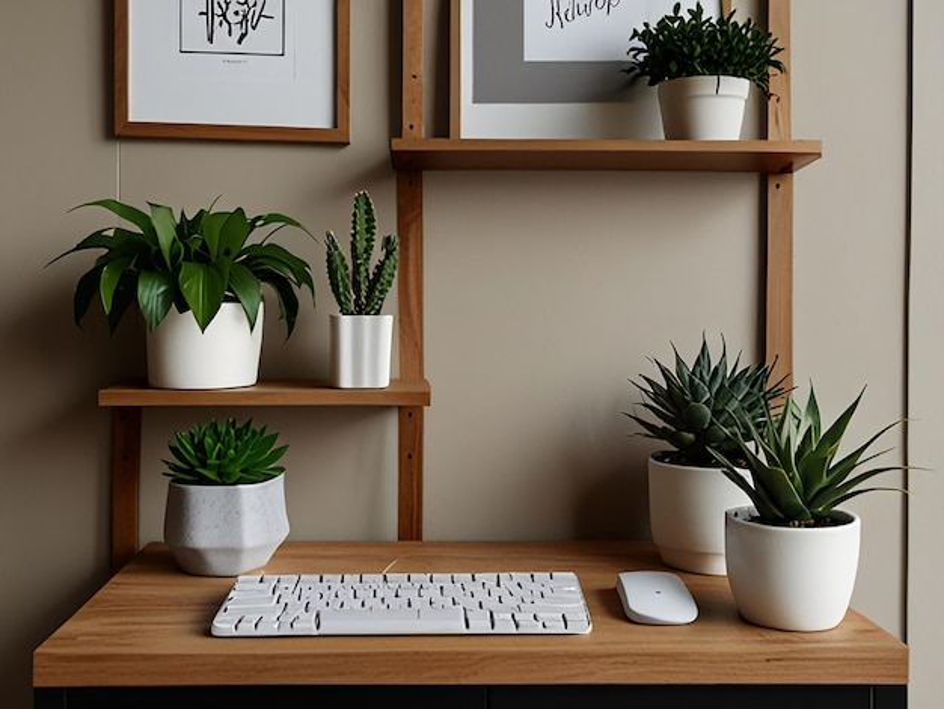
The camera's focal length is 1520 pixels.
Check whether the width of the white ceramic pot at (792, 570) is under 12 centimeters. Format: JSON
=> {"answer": true}
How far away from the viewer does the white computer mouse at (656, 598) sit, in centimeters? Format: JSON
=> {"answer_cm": 117.4}
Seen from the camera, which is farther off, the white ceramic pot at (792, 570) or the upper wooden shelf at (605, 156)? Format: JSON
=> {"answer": "upper wooden shelf"}
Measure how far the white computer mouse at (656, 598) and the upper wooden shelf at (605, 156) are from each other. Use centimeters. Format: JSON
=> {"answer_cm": 39.5}
